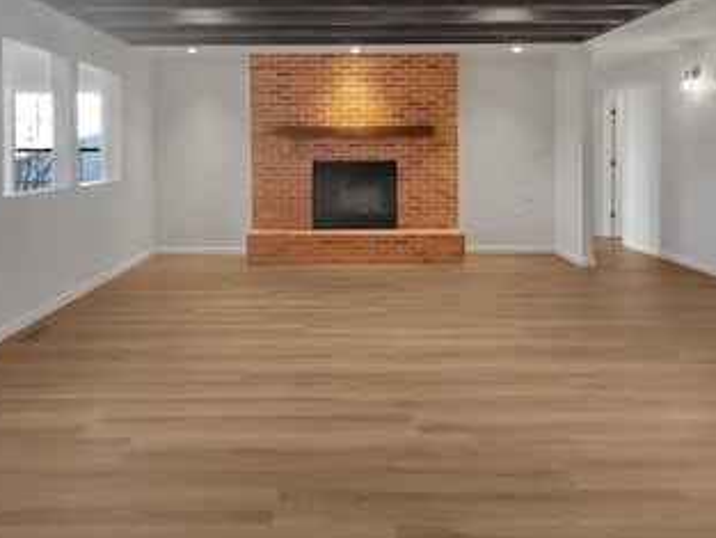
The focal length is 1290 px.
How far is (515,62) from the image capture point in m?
15.6

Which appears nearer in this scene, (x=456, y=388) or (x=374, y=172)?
(x=456, y=388)

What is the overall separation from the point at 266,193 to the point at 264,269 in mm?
1750

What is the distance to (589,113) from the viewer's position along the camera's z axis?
13.5 meters

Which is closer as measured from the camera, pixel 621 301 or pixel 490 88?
pixel 621 301

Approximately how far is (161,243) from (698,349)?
9097 millimetres

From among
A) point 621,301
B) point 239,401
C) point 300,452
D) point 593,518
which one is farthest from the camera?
point 621,301

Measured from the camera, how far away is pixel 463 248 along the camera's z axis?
558 inches

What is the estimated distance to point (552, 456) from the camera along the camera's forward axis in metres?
4.99

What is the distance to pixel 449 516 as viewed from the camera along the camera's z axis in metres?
4.14

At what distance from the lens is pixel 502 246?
1569cm

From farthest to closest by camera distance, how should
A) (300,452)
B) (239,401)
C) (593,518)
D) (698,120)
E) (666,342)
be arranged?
(698,120)
(666,342)
(239,401)
(300,452)
(593,518)

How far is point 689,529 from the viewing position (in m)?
3.99

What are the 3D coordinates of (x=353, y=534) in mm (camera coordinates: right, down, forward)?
(-14, 817, 3924)

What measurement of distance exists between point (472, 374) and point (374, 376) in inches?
21.2

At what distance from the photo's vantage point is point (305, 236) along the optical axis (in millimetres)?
14194

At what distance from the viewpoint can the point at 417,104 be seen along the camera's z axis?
1507 centimetres

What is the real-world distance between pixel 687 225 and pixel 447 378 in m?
7.22

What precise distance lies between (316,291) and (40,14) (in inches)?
132

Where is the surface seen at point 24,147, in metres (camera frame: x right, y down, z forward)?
(-3.91, -1.42, 15.04)

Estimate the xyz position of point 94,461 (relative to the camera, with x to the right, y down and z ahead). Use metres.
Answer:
(-1.02, 0.74, 4.92)

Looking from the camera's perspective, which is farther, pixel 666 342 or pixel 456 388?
pixel 666 342

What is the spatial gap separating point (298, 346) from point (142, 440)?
2.73m
